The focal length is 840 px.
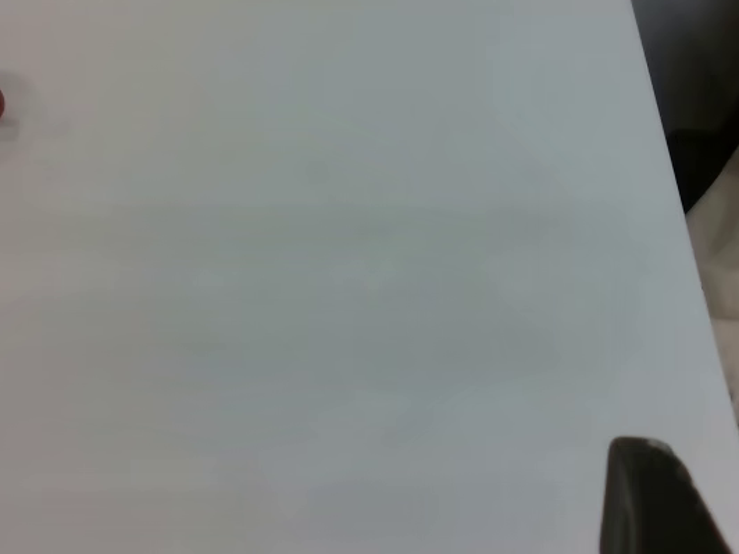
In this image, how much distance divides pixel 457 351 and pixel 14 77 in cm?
35.8

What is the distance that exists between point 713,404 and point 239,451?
27.6 centimetres

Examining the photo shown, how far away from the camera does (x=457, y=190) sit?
56.0cm

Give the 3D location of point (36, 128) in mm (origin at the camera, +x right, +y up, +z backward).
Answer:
(-221, 99, -571)

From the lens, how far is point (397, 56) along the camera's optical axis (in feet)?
2.01

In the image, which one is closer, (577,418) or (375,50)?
(577,418)

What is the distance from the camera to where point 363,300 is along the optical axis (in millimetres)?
520

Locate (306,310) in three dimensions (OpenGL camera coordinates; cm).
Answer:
(-3.9, -2.0, -51.6)

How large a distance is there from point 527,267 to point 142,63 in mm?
305

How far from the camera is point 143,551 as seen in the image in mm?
448

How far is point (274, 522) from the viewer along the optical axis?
45.7 cm

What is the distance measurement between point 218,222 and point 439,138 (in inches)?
6.35

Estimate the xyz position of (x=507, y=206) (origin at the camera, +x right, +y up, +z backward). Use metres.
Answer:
(0.091, 0.047, -0.556)

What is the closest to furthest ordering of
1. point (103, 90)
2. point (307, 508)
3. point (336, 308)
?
point (307, 508)
point (336, 308)
point (103, 90)

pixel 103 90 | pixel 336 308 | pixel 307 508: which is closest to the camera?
pixel 307 508

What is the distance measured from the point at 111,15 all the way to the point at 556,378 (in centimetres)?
40.6

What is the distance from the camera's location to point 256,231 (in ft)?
1.77

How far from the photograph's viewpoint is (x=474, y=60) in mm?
613

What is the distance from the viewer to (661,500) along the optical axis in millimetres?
103

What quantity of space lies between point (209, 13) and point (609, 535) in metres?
0.57

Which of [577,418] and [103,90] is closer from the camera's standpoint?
[577,418]

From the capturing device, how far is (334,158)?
56.8 cm

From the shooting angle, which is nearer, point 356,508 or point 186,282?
point 356,508
